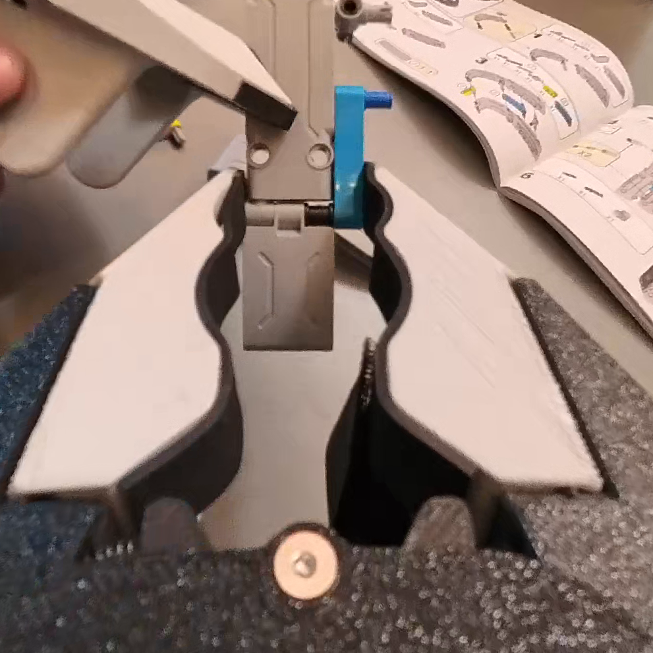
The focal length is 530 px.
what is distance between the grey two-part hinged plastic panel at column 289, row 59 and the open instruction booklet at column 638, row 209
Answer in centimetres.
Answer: About 21.7 centimetres.
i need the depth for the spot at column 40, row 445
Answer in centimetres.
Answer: About 7.0 centimetres.
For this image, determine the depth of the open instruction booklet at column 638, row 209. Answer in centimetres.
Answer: About 26.7 centimetres.
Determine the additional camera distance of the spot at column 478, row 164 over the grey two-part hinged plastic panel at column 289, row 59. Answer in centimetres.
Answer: About 15.0 centimetres.
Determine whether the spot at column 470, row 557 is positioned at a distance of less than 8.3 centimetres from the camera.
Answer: Yep.
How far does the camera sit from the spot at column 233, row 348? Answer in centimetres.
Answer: About 21.8 centimetres.
